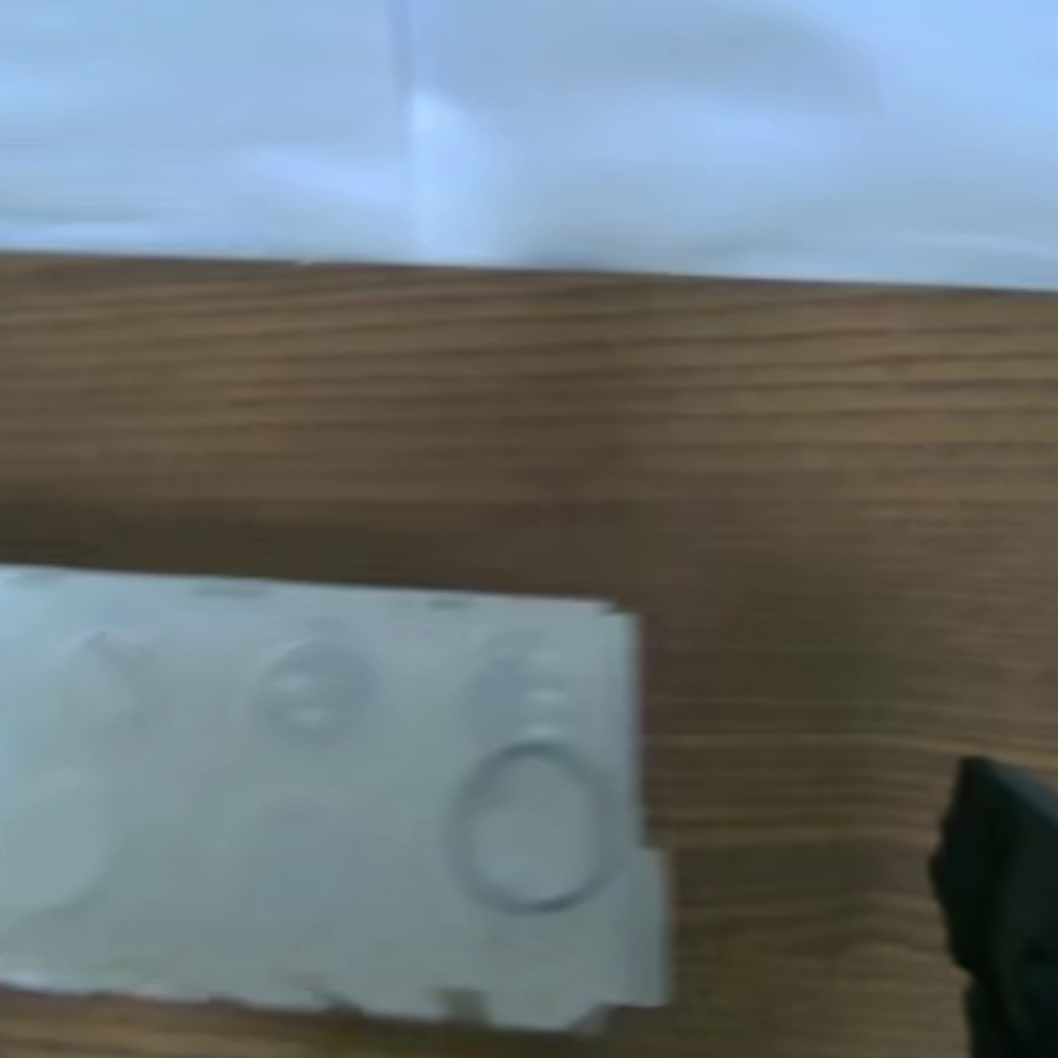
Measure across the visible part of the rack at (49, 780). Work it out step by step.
True span: about 5.8 cm
Edge pixels: (43, 987), (69, 571)
Span in pixels = sqrt((69 - 43)^2 + (987 - 571)^2) = 417 px
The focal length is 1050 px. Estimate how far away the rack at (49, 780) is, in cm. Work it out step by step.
Distance = focal length * true span / span in pixels = 1050 * 5.8 / 417 = 14.6 cm
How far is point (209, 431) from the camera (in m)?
0.284
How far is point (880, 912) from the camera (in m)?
0.220
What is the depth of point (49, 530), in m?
0.270
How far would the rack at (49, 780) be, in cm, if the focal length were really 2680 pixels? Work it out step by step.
Distance = focal length * true span / span in pixels = 2680 * 5.8 / 417 = 37.3 cm
